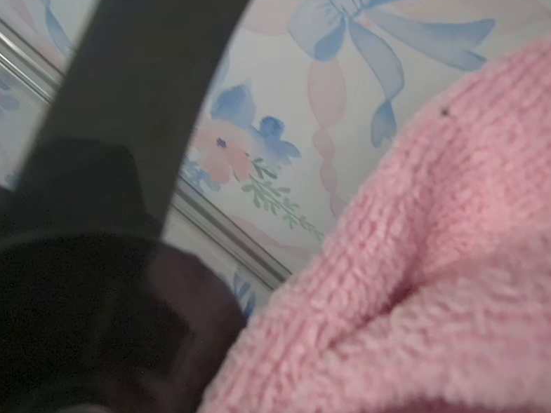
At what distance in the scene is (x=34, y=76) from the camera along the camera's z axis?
2.160 feet

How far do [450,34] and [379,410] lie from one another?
0.341 metres

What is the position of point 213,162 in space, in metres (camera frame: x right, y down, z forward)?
(-0.076, -0.057, 0.641)

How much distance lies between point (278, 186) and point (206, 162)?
107 mm

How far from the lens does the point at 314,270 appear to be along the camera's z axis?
0.081 m

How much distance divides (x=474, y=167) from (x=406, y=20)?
1.071ft

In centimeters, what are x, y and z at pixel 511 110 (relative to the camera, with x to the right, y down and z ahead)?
(3.6, -1.4, 6.6)

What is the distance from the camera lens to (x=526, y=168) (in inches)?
2.55

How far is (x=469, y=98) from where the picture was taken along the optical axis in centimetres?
6.9

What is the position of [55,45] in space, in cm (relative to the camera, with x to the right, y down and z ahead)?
(-26.2, -18.9, 62.6)

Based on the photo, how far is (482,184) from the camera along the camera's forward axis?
0.068 m

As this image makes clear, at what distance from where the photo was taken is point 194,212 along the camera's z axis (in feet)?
2.339

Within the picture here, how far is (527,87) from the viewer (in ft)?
0.214

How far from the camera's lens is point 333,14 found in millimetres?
389

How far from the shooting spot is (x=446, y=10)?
334mm

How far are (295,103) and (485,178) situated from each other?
43.2cm
